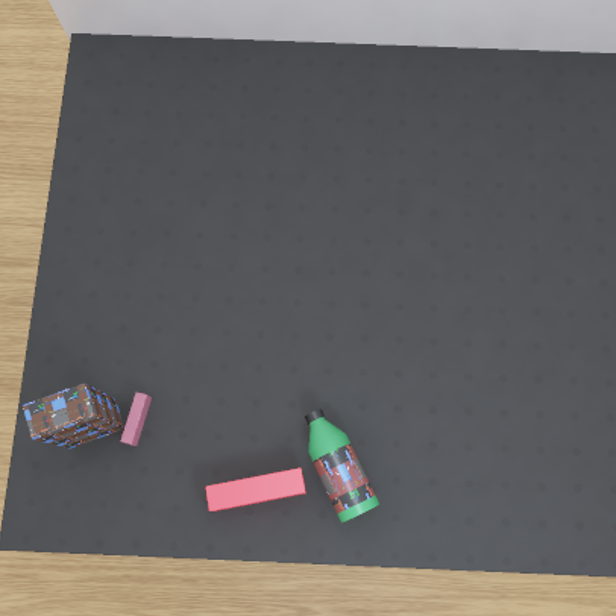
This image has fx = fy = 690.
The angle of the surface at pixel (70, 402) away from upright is 90°.
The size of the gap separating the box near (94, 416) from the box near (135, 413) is 0.3 in.
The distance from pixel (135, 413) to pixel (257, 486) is 9.0 in.
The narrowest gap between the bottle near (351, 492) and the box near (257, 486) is 0.8 in.
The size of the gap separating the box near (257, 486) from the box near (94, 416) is 6.7 in.
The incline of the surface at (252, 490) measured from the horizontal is 0°.
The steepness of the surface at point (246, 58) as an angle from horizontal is 0°.
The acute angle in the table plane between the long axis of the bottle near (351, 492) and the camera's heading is 22°.
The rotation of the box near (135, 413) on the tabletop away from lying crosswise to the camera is 76°.
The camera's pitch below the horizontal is 74°.
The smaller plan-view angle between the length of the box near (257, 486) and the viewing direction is 82°.
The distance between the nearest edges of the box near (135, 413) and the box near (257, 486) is 5.4 in.
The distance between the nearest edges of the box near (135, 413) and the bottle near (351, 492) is 10.0 in.
